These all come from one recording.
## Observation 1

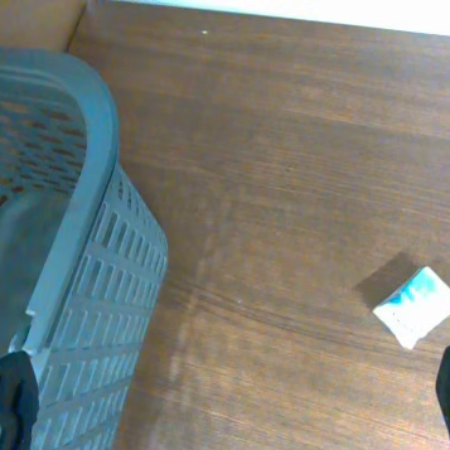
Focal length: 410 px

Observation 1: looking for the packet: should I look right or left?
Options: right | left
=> right
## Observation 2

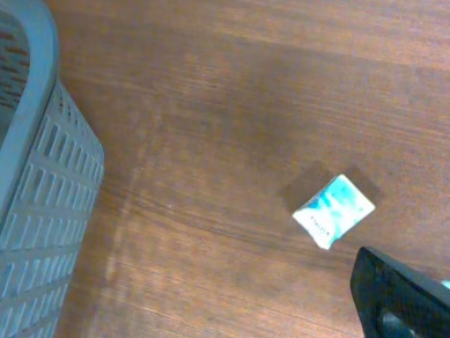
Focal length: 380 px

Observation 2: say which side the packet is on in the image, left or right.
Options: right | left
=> right
